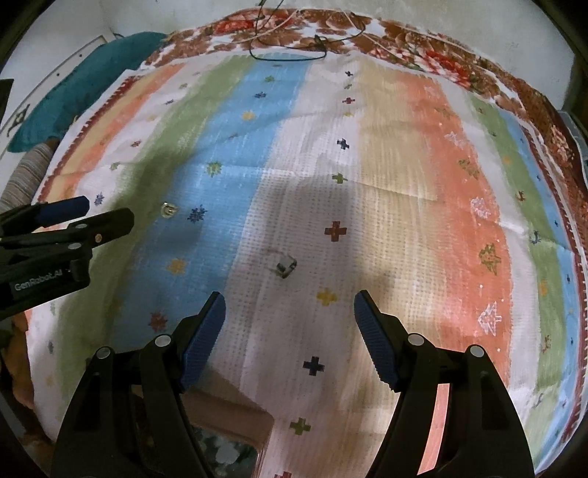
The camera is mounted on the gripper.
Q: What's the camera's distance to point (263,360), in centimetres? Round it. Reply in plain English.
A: The distance between the lens and point (263,360) is 16 cm.
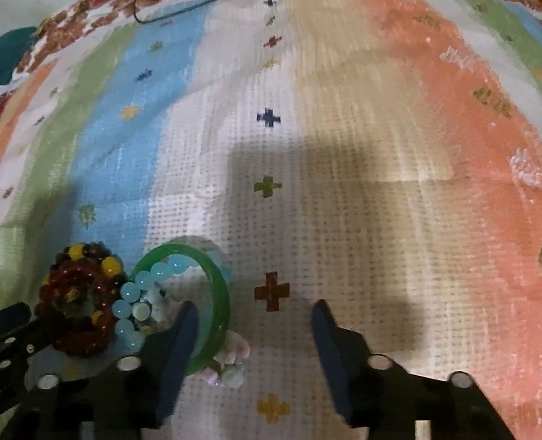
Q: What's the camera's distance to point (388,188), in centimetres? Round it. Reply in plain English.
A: The distance between the lens and point (388,188) is 15 cm.
